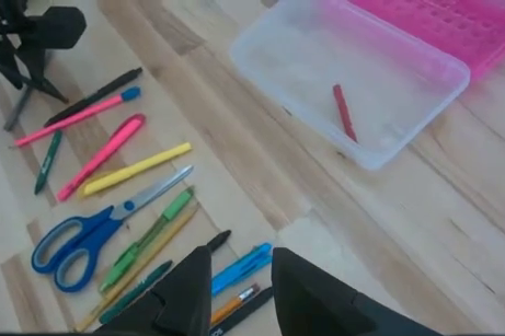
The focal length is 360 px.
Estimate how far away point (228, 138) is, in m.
0.398
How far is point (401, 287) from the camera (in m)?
0.305
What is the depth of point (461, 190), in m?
0.327
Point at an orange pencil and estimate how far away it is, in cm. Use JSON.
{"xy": [234, 302], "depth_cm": 32.3}
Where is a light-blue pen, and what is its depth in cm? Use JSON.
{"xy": [244, 267], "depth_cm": 32.8}
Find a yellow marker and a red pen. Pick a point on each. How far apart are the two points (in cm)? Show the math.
Yellow marker: pixel (93, 185), depth ≈ 39.6 cm
Red pen: pixel (135, 122), depth ≈ 41.9 cm
Difference across the image ≈ 8.6 cm
Depth difference = 41.9 - 39.6 = 2.3 cm
Straight-line distance = sqrt(difference across the image^2 + depth difference^2) = sqrt(8.6^2 + 2.3^2) = 8.9 cm
